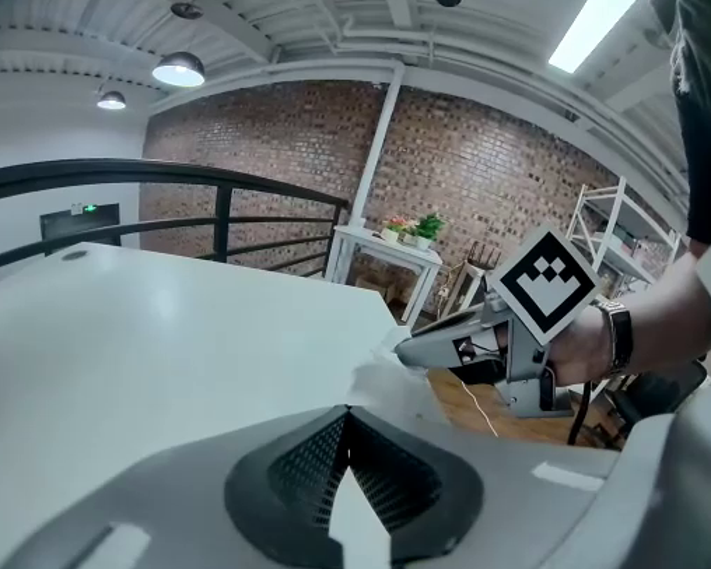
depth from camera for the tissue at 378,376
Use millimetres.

234 millimetres

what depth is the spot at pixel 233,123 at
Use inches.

99.4 inches

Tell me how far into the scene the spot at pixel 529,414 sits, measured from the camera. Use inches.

5.4 inches

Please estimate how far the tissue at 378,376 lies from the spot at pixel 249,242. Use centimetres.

319.2 centimetres

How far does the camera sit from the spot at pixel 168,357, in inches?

6.7 inches

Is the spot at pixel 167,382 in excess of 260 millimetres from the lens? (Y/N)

N

